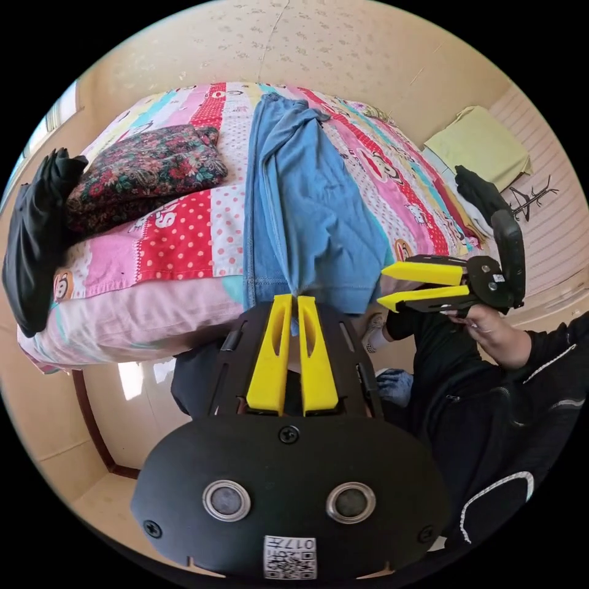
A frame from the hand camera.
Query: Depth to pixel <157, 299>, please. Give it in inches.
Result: 6.6 inches
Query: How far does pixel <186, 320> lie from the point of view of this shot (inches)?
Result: 7.5 inches
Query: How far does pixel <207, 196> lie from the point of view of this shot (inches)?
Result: 8.4 inches
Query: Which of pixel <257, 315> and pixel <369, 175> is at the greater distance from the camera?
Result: pixel <369, 175>
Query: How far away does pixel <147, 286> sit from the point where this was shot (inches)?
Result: 6.3 inches
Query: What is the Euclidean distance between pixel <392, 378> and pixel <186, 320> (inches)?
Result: 17.2 inches
